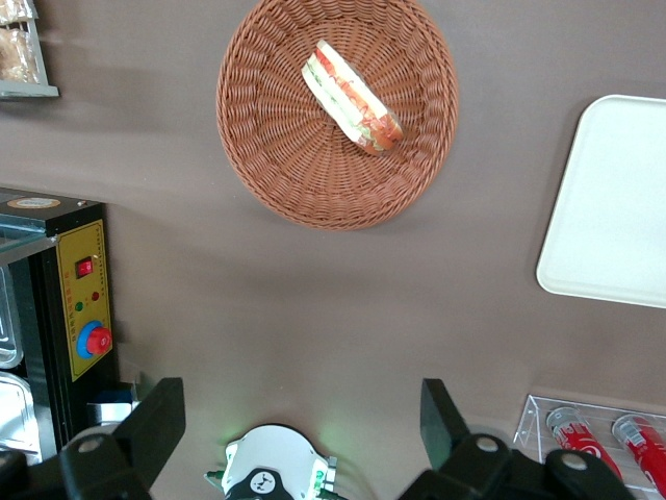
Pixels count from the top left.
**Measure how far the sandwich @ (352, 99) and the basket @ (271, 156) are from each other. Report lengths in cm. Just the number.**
17.1

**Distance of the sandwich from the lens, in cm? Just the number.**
42.5

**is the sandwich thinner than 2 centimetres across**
No.

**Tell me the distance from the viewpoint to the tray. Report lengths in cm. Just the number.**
53.4

